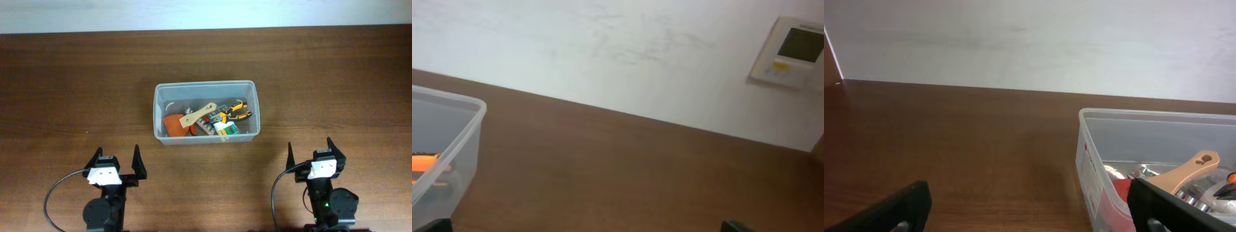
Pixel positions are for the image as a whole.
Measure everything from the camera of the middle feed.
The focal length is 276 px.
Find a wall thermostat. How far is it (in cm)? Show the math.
Position in the image: (800, 53)
Edges: (789, 85), (803, 20)
Size in the image = √((803 - 789)² + (85 - 20)²) = 66 px
True size ≈ 12.5 cm
Depth = focal length × true size / size in the image = 276 × 12.5 / 66 = 52.3 cm
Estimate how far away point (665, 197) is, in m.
0.396
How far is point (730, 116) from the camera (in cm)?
62.4
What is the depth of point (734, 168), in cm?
51.8
